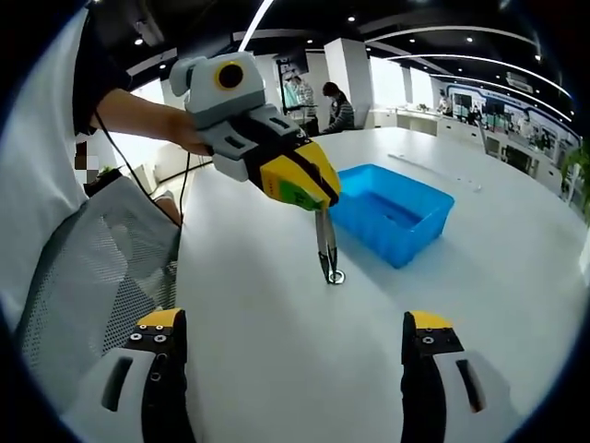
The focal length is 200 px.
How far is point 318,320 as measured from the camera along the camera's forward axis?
155 mm

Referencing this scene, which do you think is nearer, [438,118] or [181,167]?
[438,118]

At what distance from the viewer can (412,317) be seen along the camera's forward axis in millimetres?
91

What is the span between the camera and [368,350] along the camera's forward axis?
0.12m

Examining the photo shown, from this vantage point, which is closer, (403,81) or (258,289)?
(258,289)

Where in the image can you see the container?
(396, 217)

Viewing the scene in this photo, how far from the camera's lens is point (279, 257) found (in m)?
0.23

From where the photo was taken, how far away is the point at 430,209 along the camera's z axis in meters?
0.23

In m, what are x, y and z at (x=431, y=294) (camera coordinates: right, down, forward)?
(0.133, 0.068, 0.149)

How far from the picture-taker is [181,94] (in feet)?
0.41

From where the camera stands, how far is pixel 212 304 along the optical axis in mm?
181

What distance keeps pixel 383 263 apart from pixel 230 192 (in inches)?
14.16

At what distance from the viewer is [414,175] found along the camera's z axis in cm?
37.6

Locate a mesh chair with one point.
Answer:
(84, 268)

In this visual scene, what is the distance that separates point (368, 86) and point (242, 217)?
463.2cm

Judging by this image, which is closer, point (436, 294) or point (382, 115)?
point (436, 294)

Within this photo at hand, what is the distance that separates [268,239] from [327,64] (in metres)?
4.75

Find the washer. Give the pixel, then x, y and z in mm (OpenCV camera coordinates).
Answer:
(336, 275), at (42, 51, 194)

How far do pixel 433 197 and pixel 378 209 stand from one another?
0.296ft

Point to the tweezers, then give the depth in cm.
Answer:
(323, 242), 15.0 cm

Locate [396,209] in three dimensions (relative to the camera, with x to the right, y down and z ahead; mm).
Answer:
(154, -25, 272)
